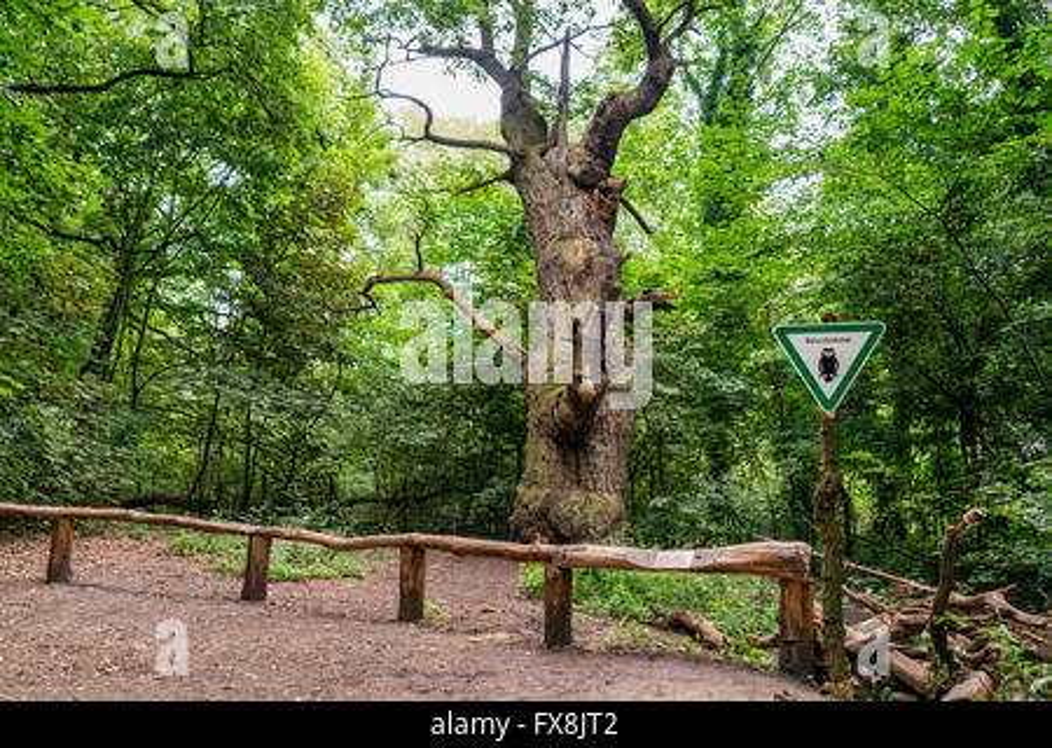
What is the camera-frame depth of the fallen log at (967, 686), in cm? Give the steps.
Opposite edges: (942, 696), (991, 695)
Physical size parallel to the image plane ≈ 26.7 cm
Size in pixels = √((991 - 942)² + (696 - 695)²) = 49 px
Focal length ≈ 570 px
Depth = focal length · physical size / size in pixels = 570 · 26.7 / 49 = 310.6 cm
